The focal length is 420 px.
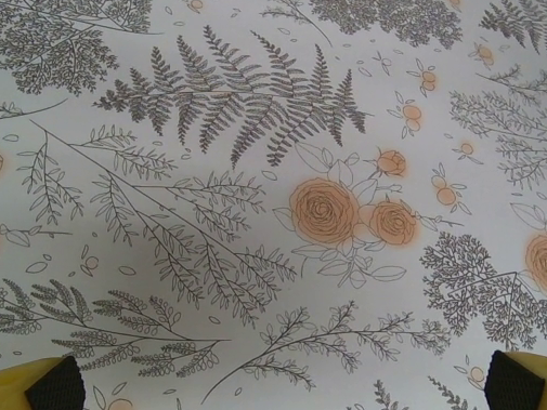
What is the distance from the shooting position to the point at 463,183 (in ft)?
0.863

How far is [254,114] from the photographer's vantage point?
0.251 m

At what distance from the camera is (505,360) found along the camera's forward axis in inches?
3.35

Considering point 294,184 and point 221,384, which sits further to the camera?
point 294,184

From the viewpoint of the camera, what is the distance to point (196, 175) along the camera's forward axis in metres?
0.227

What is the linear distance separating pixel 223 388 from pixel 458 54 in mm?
280

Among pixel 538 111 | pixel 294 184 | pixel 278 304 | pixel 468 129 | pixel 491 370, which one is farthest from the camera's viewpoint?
pixel 538 111

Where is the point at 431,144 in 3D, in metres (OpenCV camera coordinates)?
(0.101, -0.039, 0.271)

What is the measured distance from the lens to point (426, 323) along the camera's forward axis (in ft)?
0.720

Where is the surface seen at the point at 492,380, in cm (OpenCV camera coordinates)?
(4.8, 3.8, 9.0)

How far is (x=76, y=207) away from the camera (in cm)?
20.7

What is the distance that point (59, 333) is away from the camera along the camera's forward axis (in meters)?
0.182

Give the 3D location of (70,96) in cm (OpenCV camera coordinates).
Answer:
(-11.0, -5.9, 23.1)

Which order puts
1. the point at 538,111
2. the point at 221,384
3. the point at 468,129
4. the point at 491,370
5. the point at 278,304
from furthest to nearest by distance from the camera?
the point at 538,111
the point at 468,129
the point at 278,304
the point at 221,384
the point at 491,370

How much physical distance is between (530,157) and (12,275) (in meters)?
0.314

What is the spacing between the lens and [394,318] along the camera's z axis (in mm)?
217

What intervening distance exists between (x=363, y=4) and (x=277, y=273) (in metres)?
0.215

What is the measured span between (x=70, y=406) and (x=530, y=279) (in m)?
0.250

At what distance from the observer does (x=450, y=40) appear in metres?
0.316

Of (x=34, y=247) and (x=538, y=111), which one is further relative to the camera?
(x=538, y=111)

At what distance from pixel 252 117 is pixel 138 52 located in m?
0.078

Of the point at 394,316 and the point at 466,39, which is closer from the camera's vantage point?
the point at 394,316

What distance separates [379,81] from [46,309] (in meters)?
0.236
